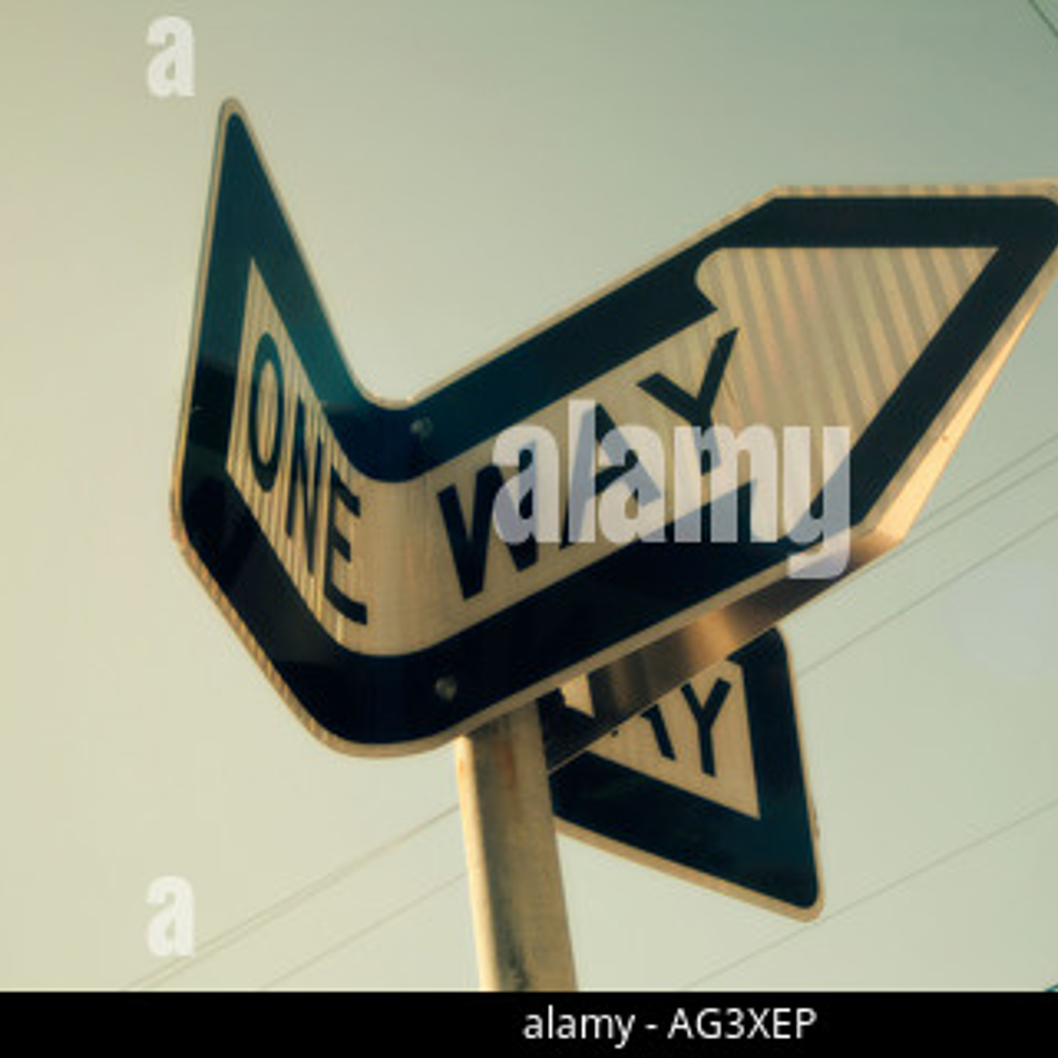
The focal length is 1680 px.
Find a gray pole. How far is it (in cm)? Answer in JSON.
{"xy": [514, 857], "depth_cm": 122.0}
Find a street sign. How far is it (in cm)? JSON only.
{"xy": [583, 454], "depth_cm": 132.4}
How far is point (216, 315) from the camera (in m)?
1.169
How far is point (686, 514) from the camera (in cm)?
125.4
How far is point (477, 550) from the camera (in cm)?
133.2
